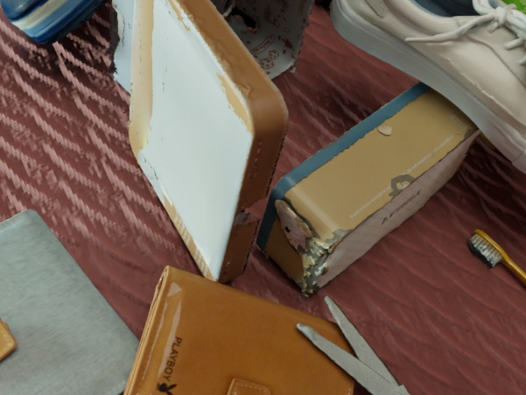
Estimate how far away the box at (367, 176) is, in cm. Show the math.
Endpoints: (269, 258), (454, 107)
Physical size: about 16.6 cm
Size in pixels = sqrt((454 - 269)^2 + (258 - 107)^2) = 239 px
Focal length: about 800 px
Distance from the camera = focal length * physical size / size in pixels = 800 * 16.6 / 239 = 55.6 cm
